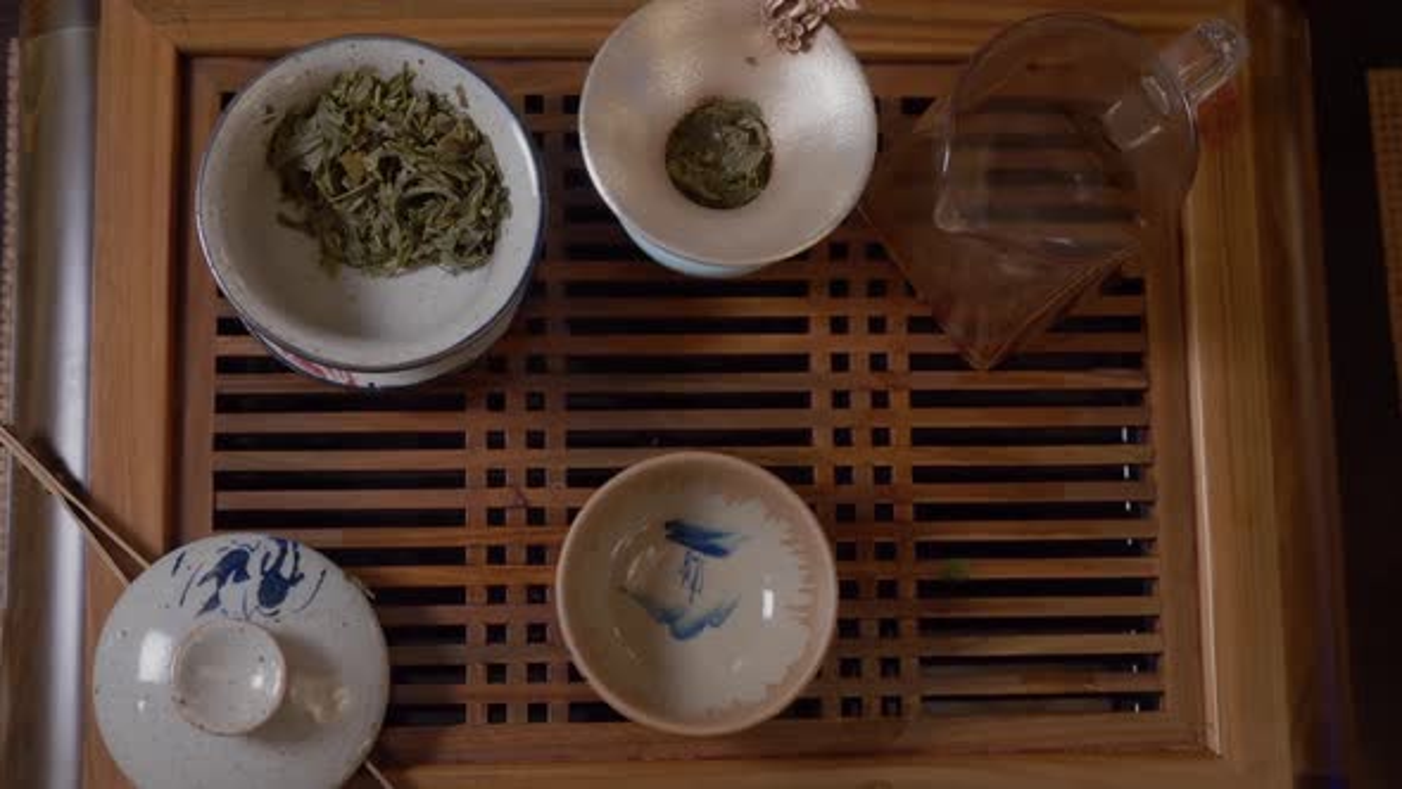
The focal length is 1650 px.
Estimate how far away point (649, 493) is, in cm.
48.7
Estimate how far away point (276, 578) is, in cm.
46.0
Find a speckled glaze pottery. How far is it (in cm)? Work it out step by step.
Position in the image: (350, 295)
Edges: (219, 122), (495, 329)
Apparent size = sqrt((495 - 219)^2 + (329 - 122)^2) = 345 px
Real size: about 9.5 cm
Distance from the camera = focal length * real size / apparent size = 1650 * 9.5 / 345 = 45.4 cm
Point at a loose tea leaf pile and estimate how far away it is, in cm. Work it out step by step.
Position in the image: (388, 177)
Edges: (279, 127), (500, 229)
Apparent size = sqrt((500 - 279)^2 + (229 - 127)^2) = 243 px
Real size: about 6.8 cm
Distance from the camera = focal length * real size / apparent size = 1650 * 6.8 / 243 = 46.2 cm
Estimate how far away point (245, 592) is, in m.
0.457
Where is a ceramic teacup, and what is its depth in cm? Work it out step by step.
Position in the image: (697, 592)
Edges: (623, 471), (771, 716)
Apparent size = sqrt((771 - 623)^2 + (716 - 471)^2) = 286 px
Real size: about 8.4 cm
Distance from the camera = focal length * real size / apparent size = 1650 * 8.4 / 286 = 48.5 cm
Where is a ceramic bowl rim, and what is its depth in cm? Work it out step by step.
Position in the image: (531, 167)
Edges: (198, 215), (545, 186)
Apparent size = sqrt((545 - 198)^2 + (215 - 186)^2) = 348 px
Real size: about 9.6 cm
Distance from the camera = focal length * real size / apparent size = 1650 * 9.6 / 348 = 45.5 cm
